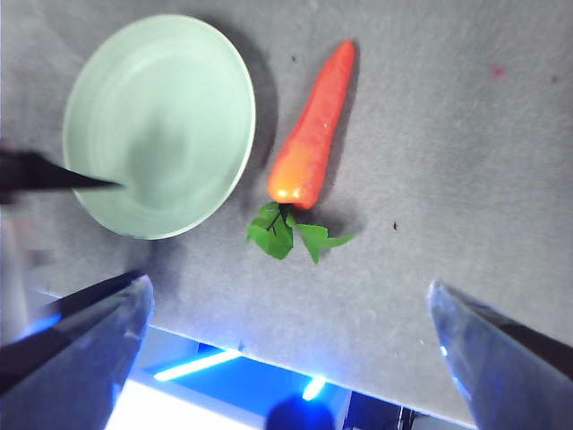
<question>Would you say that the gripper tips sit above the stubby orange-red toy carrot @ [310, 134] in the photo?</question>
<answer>No.</answer>
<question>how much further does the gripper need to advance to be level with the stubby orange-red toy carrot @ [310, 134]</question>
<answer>Approx. 195 mm.</answer>
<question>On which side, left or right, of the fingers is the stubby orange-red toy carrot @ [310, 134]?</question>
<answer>Looks like right.</answer>
